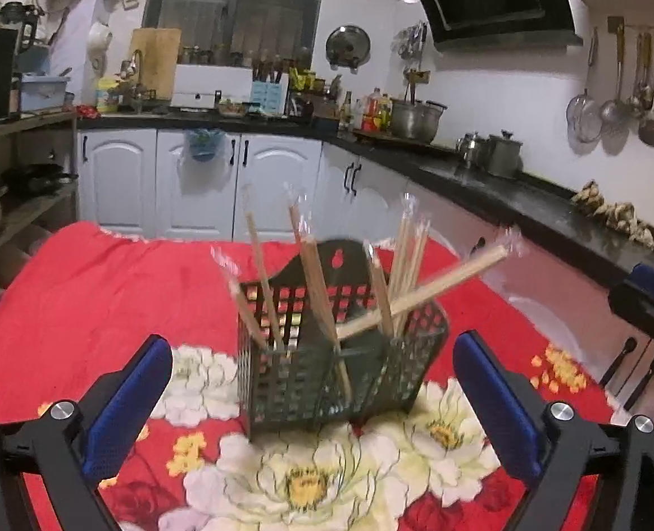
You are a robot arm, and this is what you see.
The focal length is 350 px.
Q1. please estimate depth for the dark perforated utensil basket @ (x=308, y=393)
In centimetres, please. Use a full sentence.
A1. The dark perforated utensil basket @ (x=308, y=393) has a depth from the camera of 27 centimetres.

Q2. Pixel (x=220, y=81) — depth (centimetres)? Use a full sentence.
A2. From where the picture was taken, pixel (x=220, y=81) is about 185 centimetres away.

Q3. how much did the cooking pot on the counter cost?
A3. Can't tell from the photo

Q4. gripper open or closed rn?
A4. Open

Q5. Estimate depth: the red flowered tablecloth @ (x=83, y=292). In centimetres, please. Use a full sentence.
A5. The red flowered tablecloth @ (x=83, y=292) appears at a camera distance of 39 centimetres.

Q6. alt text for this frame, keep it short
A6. Gripper facing a basket of wrapped sticks in a kitchen

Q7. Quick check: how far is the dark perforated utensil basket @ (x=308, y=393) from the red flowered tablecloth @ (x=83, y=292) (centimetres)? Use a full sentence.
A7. The dark perforated utensil basket @ (x=308, y=393) and the red flowered tablecloth @ (x=83, y=292) are 34 centimetres apart.

